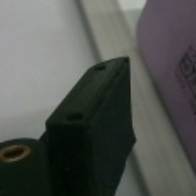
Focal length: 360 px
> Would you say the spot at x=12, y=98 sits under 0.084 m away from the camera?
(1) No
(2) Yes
1
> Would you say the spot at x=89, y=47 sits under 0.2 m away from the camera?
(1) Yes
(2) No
1
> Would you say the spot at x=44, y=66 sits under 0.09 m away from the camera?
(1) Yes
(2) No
2
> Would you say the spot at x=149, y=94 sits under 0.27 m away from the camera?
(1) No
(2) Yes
2
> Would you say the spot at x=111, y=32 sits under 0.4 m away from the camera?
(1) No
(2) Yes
2
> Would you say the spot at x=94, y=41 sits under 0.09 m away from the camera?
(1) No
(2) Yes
1
